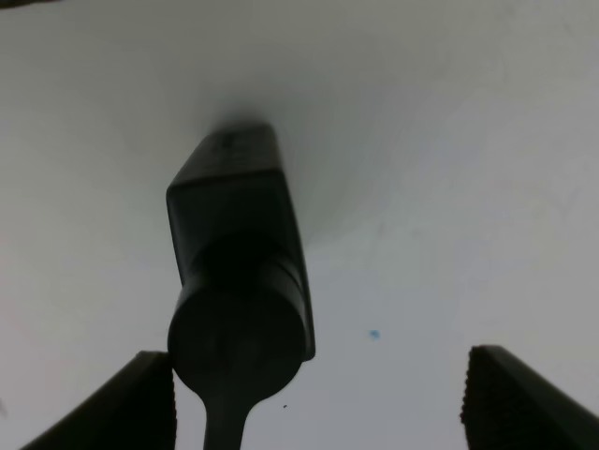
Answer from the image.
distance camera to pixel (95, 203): 243mm.
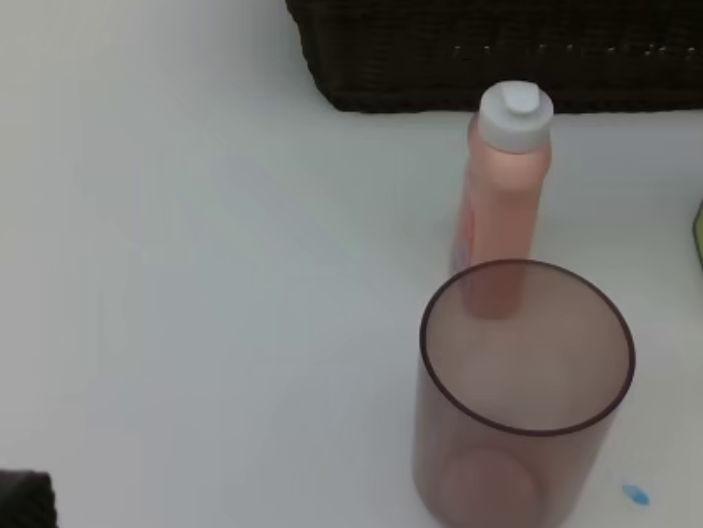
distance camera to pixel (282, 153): 544mm.
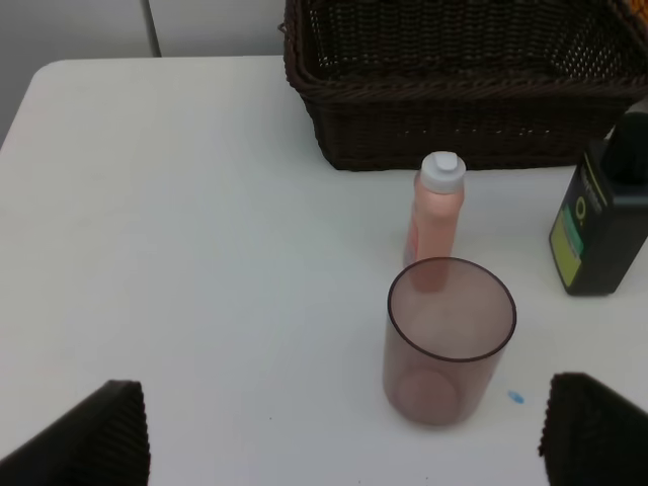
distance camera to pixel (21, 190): 535mm.
